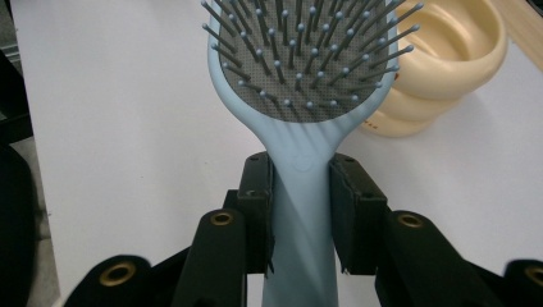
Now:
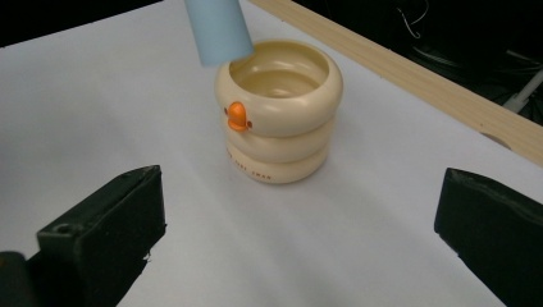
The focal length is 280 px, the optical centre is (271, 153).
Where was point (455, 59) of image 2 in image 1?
out of view
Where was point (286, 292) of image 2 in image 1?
hidden
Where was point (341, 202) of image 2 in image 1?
[432, 170]
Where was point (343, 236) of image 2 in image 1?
[426, 202]
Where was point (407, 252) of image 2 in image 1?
[482, 234]
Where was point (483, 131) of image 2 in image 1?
out of view
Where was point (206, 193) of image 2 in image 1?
hidden
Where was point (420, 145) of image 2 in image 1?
[530, 135]
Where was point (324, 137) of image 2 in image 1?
[452, 106]
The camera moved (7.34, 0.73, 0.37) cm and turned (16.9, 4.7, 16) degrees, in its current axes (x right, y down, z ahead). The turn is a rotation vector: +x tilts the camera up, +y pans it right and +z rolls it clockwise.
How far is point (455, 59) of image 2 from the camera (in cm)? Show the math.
Same point in image 1: out of view, so can't triangulate
Depth by eye ~ 142.1 cm
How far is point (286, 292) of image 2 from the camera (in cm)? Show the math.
Same point in image 1: hidden, so can't triangulate
Depth by eye ~ 20.8 cm
